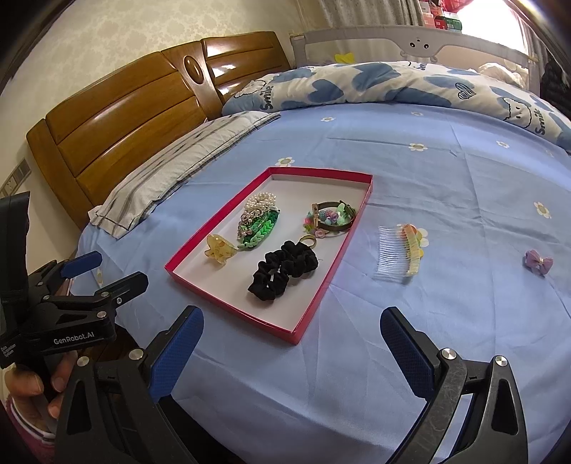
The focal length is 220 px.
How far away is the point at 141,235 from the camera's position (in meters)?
0.416

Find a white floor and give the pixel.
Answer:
(330, 257)

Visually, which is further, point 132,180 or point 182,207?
point 132,180

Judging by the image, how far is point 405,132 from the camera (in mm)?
481

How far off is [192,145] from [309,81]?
0.583m

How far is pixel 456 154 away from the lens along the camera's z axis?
367 millimetres

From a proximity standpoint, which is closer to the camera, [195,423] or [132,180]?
[195,423]

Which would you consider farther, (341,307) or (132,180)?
(132,180)

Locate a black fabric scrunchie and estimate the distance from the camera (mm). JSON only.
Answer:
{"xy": [284, 270], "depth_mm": 238}

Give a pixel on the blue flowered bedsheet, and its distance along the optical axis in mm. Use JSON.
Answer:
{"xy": [446, 178], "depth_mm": 320}

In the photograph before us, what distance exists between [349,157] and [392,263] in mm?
294

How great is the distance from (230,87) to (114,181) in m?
0.832

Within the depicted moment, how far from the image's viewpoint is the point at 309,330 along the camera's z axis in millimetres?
203

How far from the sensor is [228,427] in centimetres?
14.7

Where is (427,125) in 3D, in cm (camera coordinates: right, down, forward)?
(41.3, -36.0, 49.6)

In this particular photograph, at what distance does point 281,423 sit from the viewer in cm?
14.2

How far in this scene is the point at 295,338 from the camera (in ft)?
0.607

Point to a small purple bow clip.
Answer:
(538, 261)

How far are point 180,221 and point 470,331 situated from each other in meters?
0.503

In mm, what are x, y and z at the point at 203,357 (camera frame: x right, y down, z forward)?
(-93, 120, 201)

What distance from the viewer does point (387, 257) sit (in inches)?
9.64
